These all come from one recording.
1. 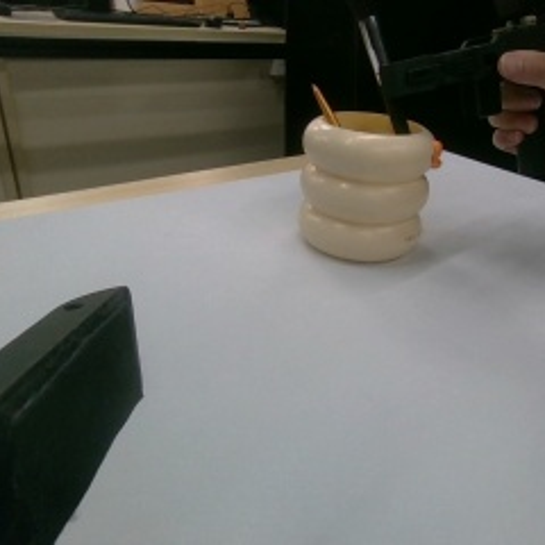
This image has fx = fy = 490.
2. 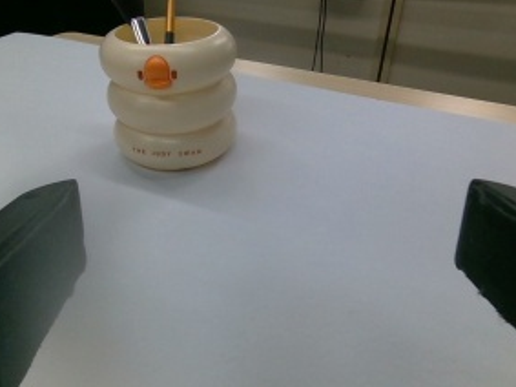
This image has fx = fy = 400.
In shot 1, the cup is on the right.
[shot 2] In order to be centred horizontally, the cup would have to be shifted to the right.
